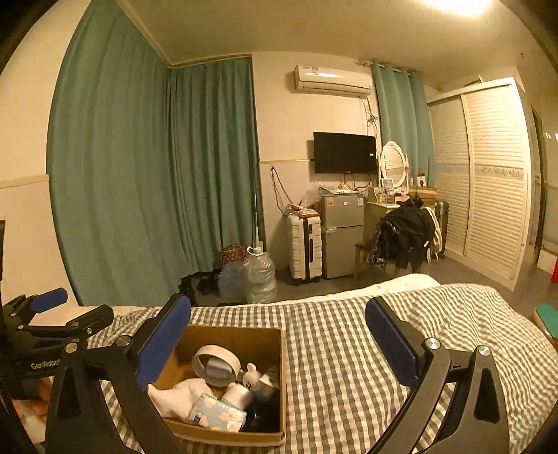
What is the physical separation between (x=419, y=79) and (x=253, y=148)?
8.275 feet

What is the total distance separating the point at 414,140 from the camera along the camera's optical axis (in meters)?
2.110

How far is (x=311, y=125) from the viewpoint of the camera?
2069mm

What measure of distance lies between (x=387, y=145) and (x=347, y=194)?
3.042 feet

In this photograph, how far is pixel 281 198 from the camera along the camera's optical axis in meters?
2.223

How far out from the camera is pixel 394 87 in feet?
6.308

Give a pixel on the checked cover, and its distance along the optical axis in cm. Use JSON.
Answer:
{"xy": [348, 349], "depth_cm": 36.9}

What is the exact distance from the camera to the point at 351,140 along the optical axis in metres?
2.080

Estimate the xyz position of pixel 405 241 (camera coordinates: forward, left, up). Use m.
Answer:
(1.177, -0.788, -0.042)

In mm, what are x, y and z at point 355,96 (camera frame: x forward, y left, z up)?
(2025, -905, 1616)

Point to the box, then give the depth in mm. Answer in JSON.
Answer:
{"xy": [244, 340], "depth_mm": 338}

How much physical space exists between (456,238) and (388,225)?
1.682m

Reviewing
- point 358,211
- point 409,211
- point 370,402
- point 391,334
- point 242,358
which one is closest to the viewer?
point 391,334

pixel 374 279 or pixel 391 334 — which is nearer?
pixel 391 334

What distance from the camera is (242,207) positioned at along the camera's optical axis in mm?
2292

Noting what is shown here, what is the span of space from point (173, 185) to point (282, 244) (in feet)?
4.370

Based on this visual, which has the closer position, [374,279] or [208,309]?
[208,309]

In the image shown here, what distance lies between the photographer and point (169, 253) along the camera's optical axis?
6.084 feet

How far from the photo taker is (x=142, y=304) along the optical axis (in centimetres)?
122.5
